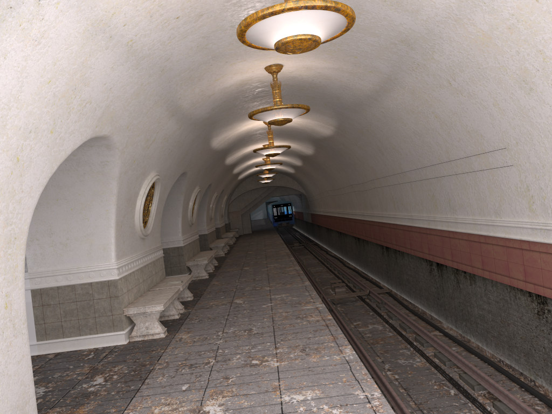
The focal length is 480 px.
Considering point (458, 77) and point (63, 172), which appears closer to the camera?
point (458, 77)

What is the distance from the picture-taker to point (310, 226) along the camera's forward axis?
3510 centimetres

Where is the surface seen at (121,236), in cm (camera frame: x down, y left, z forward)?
(46, 241, 747)

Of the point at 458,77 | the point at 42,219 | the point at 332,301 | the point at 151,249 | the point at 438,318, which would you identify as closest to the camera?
the point at 458,77

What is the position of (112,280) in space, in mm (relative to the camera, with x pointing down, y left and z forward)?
(1097, 2431, 7126)

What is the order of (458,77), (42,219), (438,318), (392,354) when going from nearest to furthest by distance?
(458,77) → (42,219) → (392,354) → (438,318)

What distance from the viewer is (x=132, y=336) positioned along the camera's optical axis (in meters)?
7.22

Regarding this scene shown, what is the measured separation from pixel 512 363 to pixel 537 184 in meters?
2.99

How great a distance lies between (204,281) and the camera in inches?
498

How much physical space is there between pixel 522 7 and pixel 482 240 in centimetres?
409

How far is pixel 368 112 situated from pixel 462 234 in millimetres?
2940

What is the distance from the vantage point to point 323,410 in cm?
410

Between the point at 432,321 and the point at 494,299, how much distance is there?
9.13 feet

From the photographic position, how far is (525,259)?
20.4ft

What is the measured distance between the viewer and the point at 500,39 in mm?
4722

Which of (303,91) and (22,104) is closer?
(22,104)

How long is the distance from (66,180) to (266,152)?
635 centimetres

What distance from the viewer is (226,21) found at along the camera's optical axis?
17.8ft

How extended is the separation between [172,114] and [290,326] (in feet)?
12.3

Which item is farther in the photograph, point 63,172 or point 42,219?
point 42,219

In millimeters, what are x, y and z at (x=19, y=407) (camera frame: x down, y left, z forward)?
(1717, 2203, 4100)

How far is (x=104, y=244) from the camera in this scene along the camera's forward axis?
7123 millimetres

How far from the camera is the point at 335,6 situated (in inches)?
143
